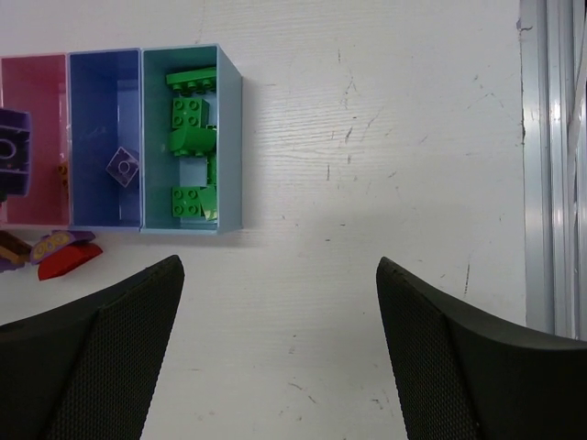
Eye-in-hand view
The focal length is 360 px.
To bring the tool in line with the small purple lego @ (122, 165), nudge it left.
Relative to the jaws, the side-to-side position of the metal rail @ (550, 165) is 26.0 centimeters to the right.
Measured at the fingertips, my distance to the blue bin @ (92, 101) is 32.4 centimeters.
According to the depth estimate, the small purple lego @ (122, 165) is 38.6 centimeters from the camera.
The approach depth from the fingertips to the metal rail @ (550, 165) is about 18.8 centimeters.
